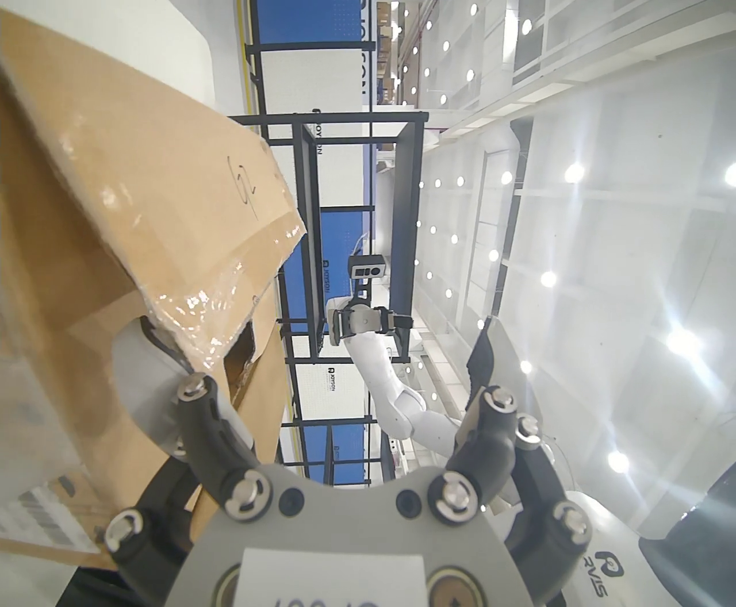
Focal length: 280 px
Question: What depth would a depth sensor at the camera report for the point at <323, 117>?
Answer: ~2.4 feet

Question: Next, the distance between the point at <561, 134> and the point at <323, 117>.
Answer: ~12.2 feet

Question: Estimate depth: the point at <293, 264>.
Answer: ~10.6 feet

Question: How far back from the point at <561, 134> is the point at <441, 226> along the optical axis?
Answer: ~9.0 feet

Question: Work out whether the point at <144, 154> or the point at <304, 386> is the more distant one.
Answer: the point at <304, 386>

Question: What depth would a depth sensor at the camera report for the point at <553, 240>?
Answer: ~10.7 feet

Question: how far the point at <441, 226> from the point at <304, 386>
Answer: ~14.0 feet

